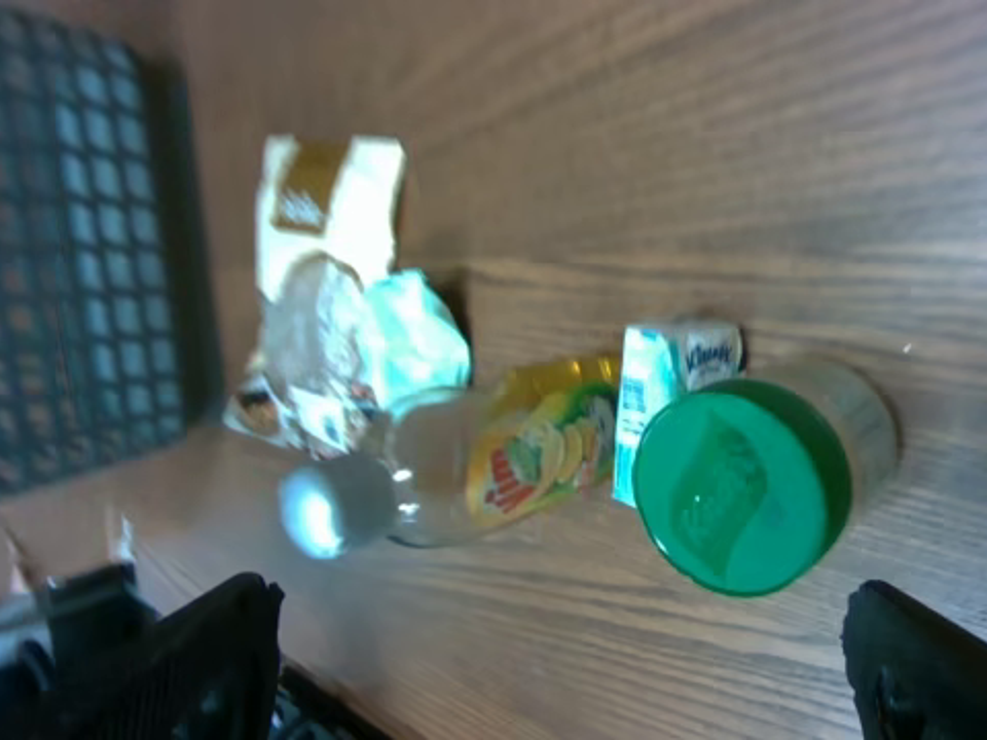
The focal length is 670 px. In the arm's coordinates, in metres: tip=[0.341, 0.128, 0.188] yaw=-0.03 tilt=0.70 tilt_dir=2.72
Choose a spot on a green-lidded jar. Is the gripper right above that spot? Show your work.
Green-lidded jar: at (768, 453)
Where the gripper would land: (901, 389)
Offset right in the image ≈ -0.018 m
Offset up in the image ≈ -0.008 m
Image right, in the arm's axes = (cos(yaw), sin(yaw)) = (cos(-0.03), sin(-0.03)) = (1.000, -0.030)
Image up, in the arm's axes = (-sin(yaw), cos(yaw)) = (0.030, 1.000)
Move = offset right × image right + offset up × image up = -0.018 × (1.000, -0.030) + (-0.008) × (0.030, 1.000) = (-0.018, -0.007) m
Target = tip + move = (0.341, 0.128) + (-0.018, -0.007) = (0.323, 0.121) m
Distance to move = √((-0.018)² + (-0.007)²) = 0.019 m
Lined up (within 0.02 m)? 0.019 < 0.02, so yes
